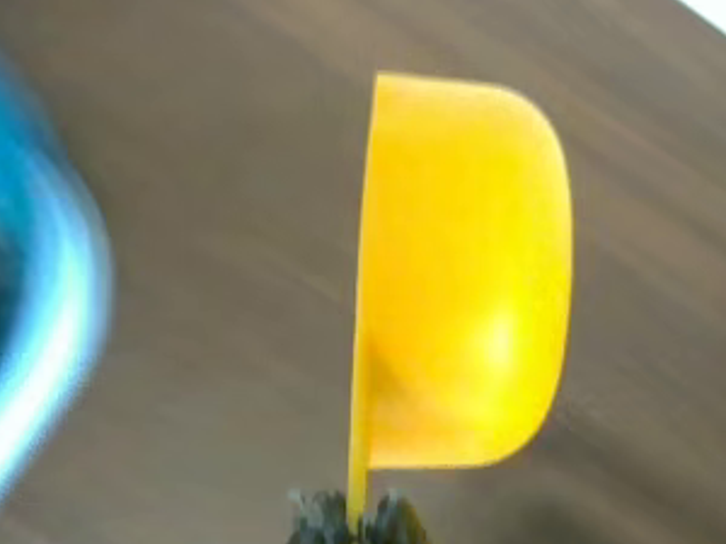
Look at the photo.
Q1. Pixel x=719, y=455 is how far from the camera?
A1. Roughly 37.3 cm from the viewpoint.

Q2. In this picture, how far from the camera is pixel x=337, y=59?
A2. Roughly 36.8 cm from the viewpoint.

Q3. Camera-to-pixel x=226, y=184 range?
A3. Roughly 34.7 cm.

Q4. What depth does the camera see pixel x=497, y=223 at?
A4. Somewhere near 10.6 cm.

